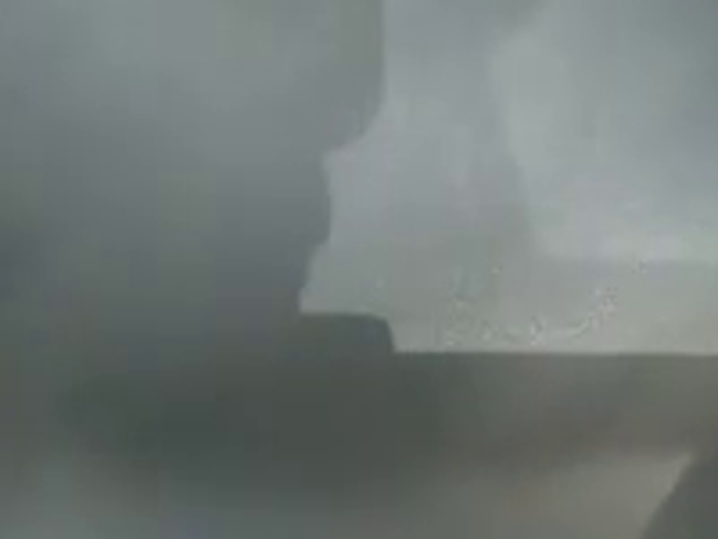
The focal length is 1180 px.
What's the depth of point column 701, row 519 in this frame? -> 13.7 centimetres
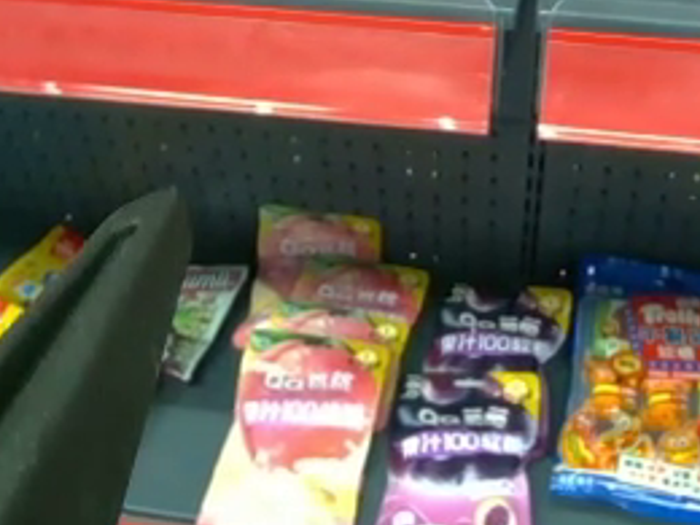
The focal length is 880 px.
What's the depth of point column 394, row 434 in this frame? -> 65.8 centimetres
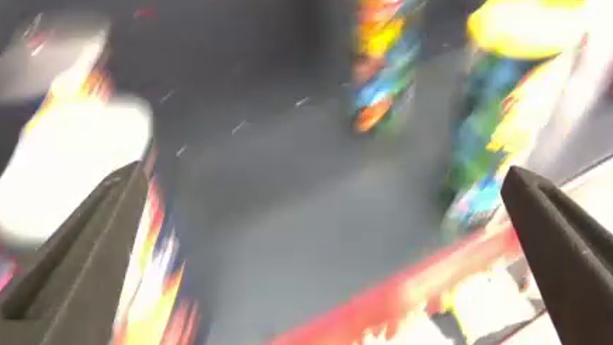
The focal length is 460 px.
What's the depth of point column 340, row 213 in this frame? -> 46.5 centimetres
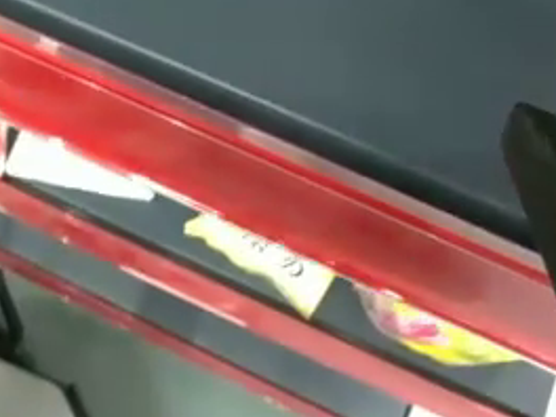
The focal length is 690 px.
What's the depth of point column 118, row 30 in this frame? -> 21.2 centimetres
